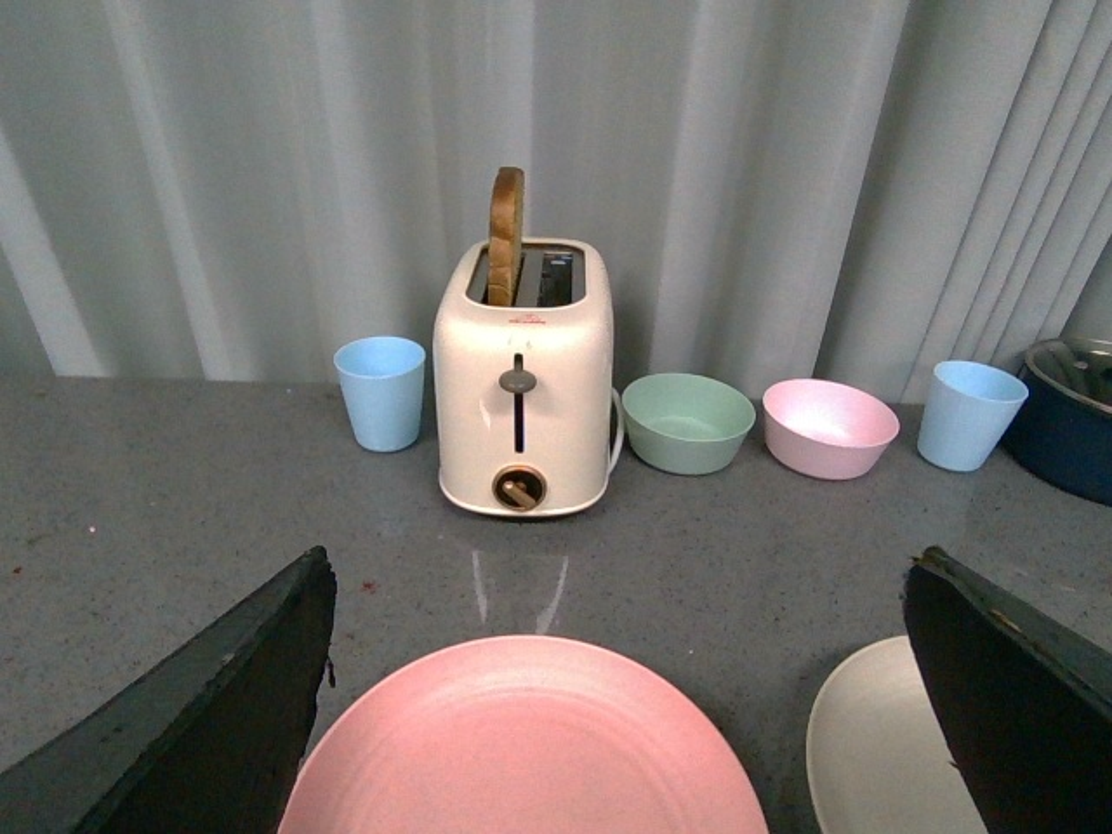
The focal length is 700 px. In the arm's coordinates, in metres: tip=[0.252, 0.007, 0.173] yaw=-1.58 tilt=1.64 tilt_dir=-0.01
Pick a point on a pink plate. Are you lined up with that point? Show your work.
Pink plate: pixel (523, 739)
Going straight down, the gripper lands: below the image
Error right in the image ~ -0.019 m
Error up in the image ~ 0.190 m
Image right, in the arm's axes = (cos(yaw), sin(yaw)) = (cos(-1.58), sin(-1.58)) = (-0.009, -1.000)
Image up, in the arm's axes = (-sin(yaw), cos(yaw)) = (1.000, -0.009)
Move = error right * image right + error up * image up = -0.019 * (-0.009, -1.000) + 0.190 * (1.000, -0.009) = (0.190, 0.017) m
New position = tip + move = (0.252, 0.007) + (0.190, 0.017) = (0.442, 0.024) m
Length of the move = sqrt(0.190**2 + 0.017**2) = 0.191 m
Lined up (within 0.02 m)? 0.191 >= 0.02, so no
